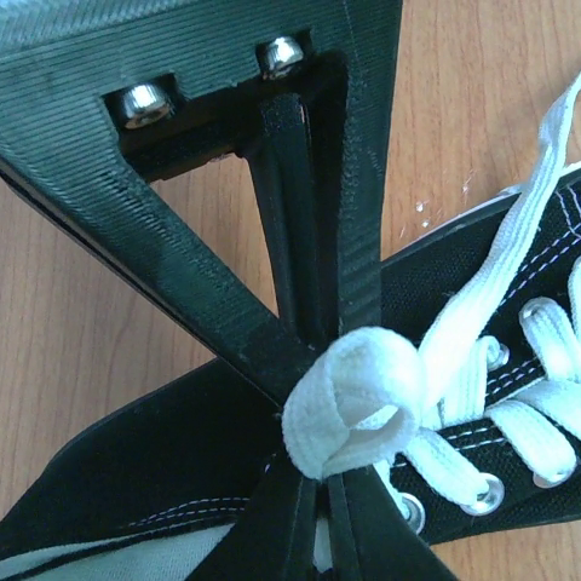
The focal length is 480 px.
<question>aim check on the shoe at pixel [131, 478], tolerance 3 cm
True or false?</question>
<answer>False</answer>
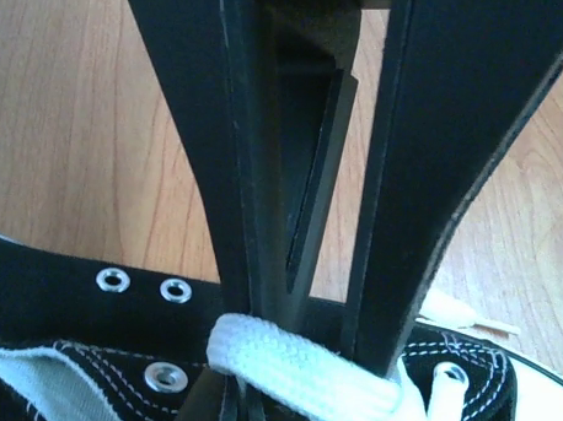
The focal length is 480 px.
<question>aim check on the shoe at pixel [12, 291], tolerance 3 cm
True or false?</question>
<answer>False</answer>
